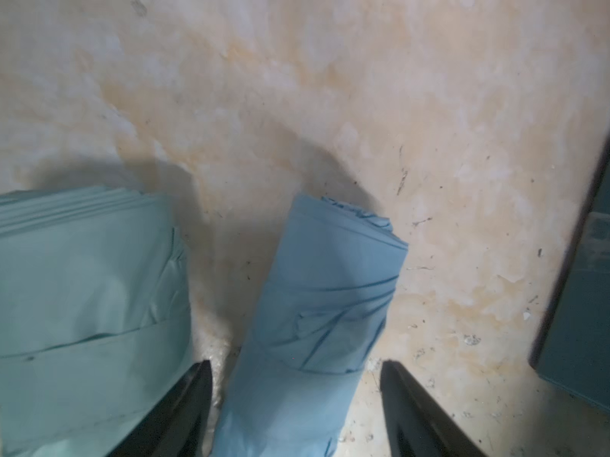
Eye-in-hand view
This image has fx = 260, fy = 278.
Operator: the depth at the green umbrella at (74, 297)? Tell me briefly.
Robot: Somewhere near 9.4 cm.
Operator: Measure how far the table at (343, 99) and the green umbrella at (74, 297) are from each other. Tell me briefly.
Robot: Somewhere around 16.3 cm.
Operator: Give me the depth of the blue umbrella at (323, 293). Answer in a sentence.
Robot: That's 10.2 cm.
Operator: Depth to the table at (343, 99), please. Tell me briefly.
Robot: Around 16.0 cm.
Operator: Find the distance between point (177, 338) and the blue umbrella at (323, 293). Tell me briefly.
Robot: About 6.5 cm, straight-line.
